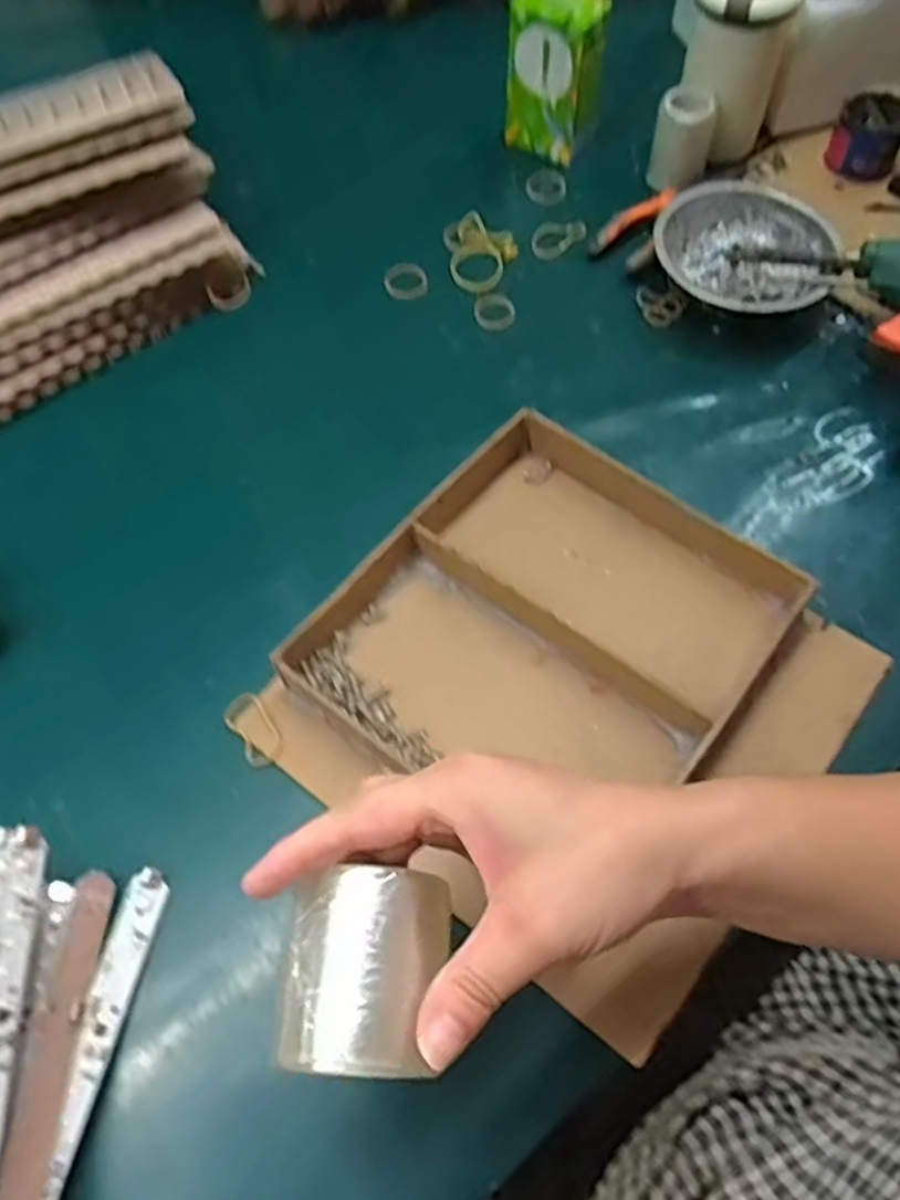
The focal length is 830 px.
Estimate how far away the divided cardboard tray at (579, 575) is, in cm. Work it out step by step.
Edge pixels: (378, 546), (712, 754)
Physical span ≈ 21.7 cm
Apparent span = √((712 − 378)² + (754 − 546)²) = 393 px
Distance from the camera = focal length × physical span ÷ apparent span = 830 × 21.7 ÷ 393 = 45.8 cm
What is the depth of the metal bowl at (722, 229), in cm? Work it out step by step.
Edge pixels: (654, 244), (843, 246)
Physical span ≈ 13.6 cm
Apparent span = √((843 − 654)² + (246 − 244)²) = 189 px
Distance from the camera = focal length × physical span ÷ apparent span = 830 × 13.6 ÷ 189 = 59.7 cm
